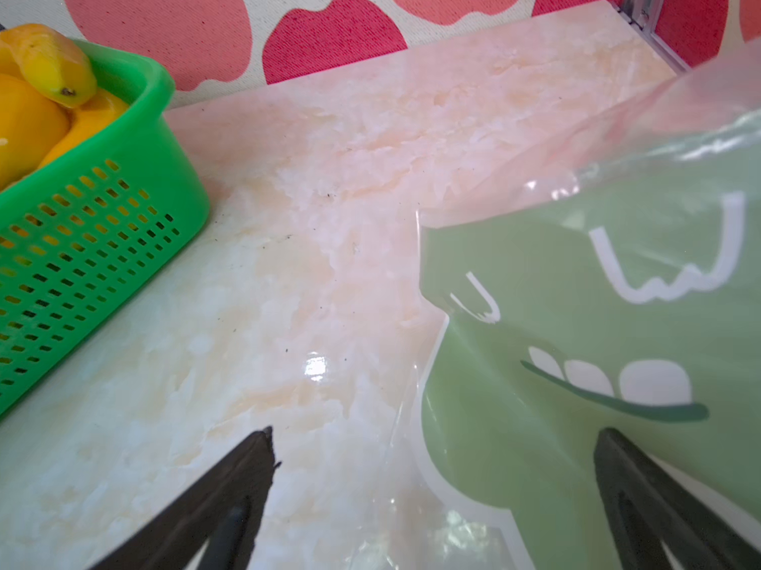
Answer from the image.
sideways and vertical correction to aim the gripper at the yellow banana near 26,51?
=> 23.9 centimeters to the left; 10.2 centimeters up.
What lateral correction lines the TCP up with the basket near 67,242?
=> 20.4 centimeters to the left.
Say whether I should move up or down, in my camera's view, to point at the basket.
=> Up.
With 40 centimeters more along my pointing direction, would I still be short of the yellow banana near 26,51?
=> No.
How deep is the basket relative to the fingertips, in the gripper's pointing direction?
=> 11.0 centimeters.
